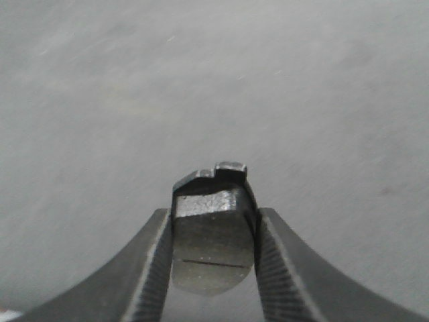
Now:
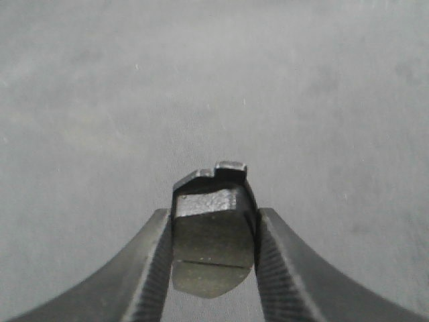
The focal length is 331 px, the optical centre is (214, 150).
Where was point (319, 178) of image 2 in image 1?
[350, 145]
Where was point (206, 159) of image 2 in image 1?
[236, 126]
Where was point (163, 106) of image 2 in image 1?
[196, 76]
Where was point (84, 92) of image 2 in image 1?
[120, 61]
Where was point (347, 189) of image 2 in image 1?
[378, 155]
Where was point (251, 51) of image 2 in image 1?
[285, 25]
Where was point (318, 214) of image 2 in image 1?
[349, 177]
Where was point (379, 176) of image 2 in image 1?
[411, 143]
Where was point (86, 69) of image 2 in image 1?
[121, 40]
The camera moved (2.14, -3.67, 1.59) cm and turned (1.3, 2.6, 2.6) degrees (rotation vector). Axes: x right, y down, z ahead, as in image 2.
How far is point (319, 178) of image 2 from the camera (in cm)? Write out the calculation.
Match in image 1: (350, 145)
Lens distortion: small
With the camera's turn undone = (350, 145) rotated by (-1.3, -2.6, -2.6) degrees = (333, 147)
Parallax in y = 147 − 178 = -31 px
Pixels from centre = 147 − 150 = -3 px
Depth = (focal length × move down − pixels from centre × move ahead) ÷ parallax = (331 × (-3.67) − (-3) × 1.59) ÷ (-31) = (-1214.77 − (-4.77)) ÷ (-31) = -1210 ÷ (-31) = 39.0 cm
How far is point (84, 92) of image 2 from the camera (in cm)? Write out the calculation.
Match in image 1: (120, 61)
Lens distortion: small
With the camera's turn undone = (120, 61) rotated by (-1.3, -2.6, -2.6) degrees = (100, 73)
Parallax in y = 73 − 92 = -19 px
Pixels from centre = 73 − 150 = -77 px
Depth = (focal length × move down − pixels from centre × move ahead) ÷ parallax = (331 × (-3.67) − (-77) × 1.59) ÷ (-19) = (-1214.77 − (-122.43)) ÷ (-19) = -1092.34 ÷ (-19) = 57.5 cm
